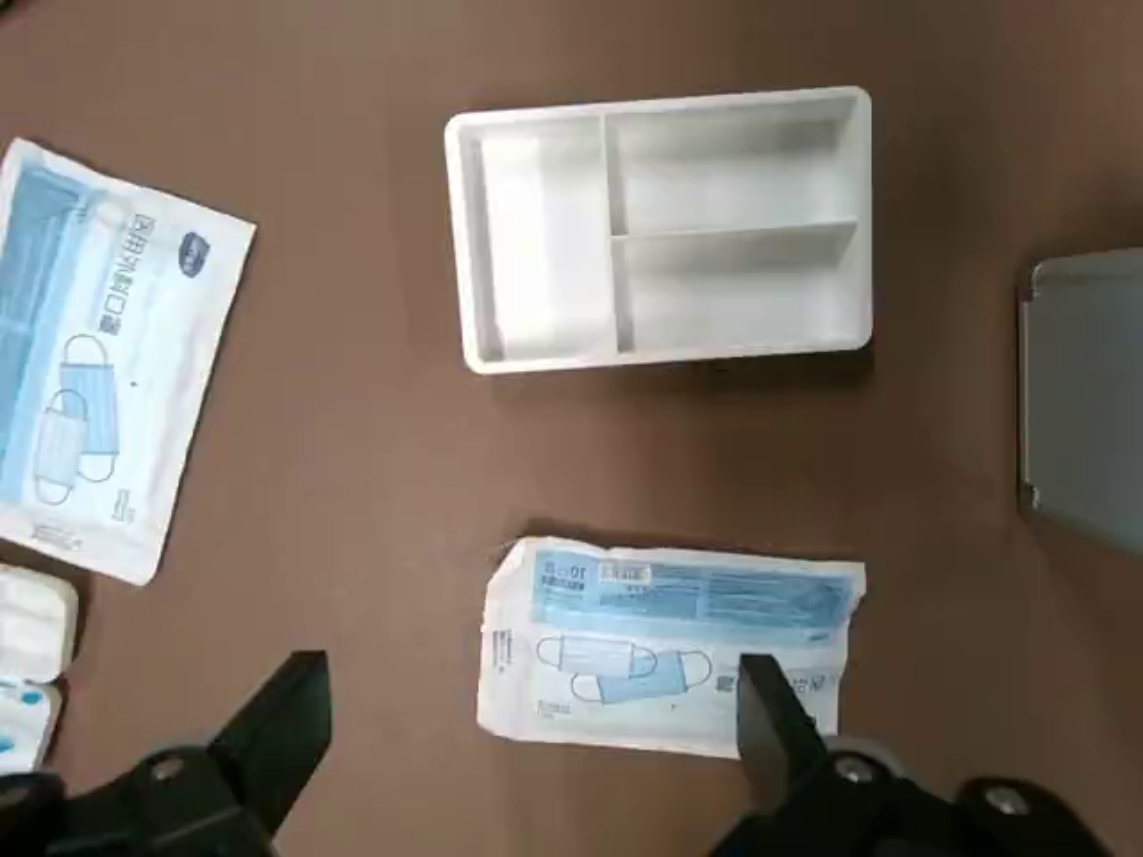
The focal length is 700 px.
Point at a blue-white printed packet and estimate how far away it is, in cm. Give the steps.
Position in the image: (609, 647)
Endpoints: (483, 635), (843, 664)
Size in the image = √((843 − 483)² + (664 − 635)²) = 361 px
Physical size ≈ 23.8 cm
Depth = focal length × physical size / size in the image = 700 × 23.8 / 361 = 46.1 cm
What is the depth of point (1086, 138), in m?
0.409
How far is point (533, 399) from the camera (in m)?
0.437
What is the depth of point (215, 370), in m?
0.435
